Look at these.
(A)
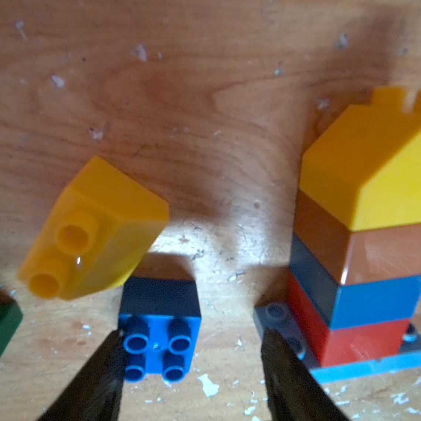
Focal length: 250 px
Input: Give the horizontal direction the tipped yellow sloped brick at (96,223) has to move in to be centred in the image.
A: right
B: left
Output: A
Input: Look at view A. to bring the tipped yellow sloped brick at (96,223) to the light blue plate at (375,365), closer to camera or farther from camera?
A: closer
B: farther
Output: B
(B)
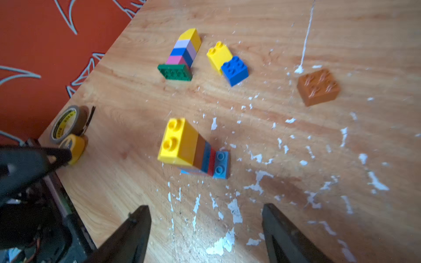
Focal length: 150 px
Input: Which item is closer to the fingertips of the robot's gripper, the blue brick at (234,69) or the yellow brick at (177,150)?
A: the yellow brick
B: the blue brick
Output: A
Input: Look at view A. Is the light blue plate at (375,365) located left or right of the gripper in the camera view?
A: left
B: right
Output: B
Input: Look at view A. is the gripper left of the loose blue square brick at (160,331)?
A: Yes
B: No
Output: B
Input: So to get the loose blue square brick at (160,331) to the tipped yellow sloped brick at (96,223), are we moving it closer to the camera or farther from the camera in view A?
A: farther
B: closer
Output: B
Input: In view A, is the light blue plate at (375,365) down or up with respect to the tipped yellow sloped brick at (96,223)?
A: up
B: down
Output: B
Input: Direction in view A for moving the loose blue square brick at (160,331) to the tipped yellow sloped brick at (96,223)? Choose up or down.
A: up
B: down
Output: A
